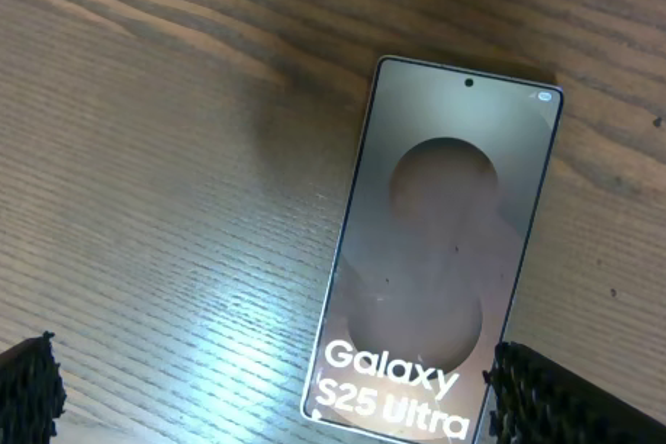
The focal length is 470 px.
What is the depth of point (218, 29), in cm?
20.9
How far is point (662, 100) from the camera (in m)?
0.194
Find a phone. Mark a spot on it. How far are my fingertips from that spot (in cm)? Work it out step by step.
Where the fingertips would meet: at (284, 369), depth ≈ 9.5 cm
Phone: at (460, 122), depth ≈ 19.2 cm
Ahead = object depth - fingertip depth = 19.2 - 9.5 = 9.7 cm
Right of the fingertips ≈ 7.1 cm
Down from the fingertips ≈ -6.7 cm
Distance = √(ahead² + right² + down²) = √(9.7² + 7.1² + (-6.7)²) = 13.8 cm
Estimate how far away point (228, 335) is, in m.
0.219
